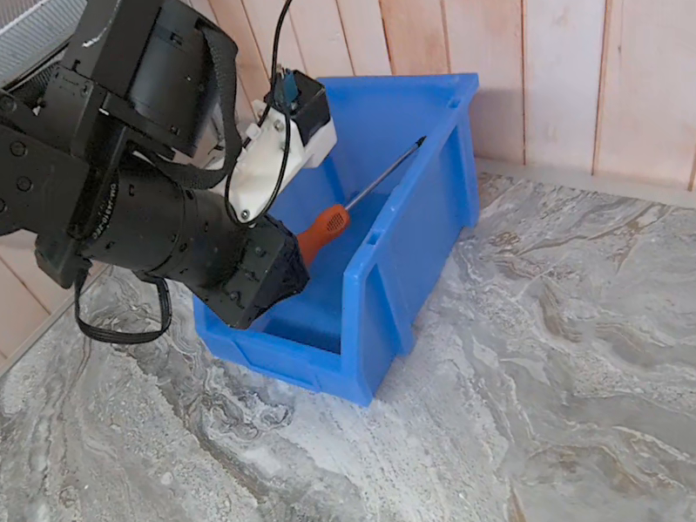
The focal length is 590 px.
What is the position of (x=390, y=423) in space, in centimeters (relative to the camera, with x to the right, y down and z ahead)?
(2.9, 11.2, 41.2)

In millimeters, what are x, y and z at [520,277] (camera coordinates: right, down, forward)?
(133, 16, 473)

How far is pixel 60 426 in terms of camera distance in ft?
1.647

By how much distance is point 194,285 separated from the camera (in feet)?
1.165

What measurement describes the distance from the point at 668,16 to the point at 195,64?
0.345 metres

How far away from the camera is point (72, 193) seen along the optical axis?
25.2 cm

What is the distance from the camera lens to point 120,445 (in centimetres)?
46.8

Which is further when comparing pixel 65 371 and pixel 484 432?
pixel 65 371

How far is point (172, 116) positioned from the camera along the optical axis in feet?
0.935

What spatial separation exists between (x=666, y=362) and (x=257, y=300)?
0.268 metres

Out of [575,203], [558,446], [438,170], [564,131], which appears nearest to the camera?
[558,446]

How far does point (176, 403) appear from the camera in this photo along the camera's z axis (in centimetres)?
48.3

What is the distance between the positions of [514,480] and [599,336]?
11.9 cm

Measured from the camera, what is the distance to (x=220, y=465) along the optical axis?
1.400 feet

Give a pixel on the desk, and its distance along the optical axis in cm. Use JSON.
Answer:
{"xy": [687, 509], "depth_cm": 32.5}

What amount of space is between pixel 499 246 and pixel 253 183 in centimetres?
22.8

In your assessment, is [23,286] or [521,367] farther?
[23,286]

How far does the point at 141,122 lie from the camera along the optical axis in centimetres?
27.8
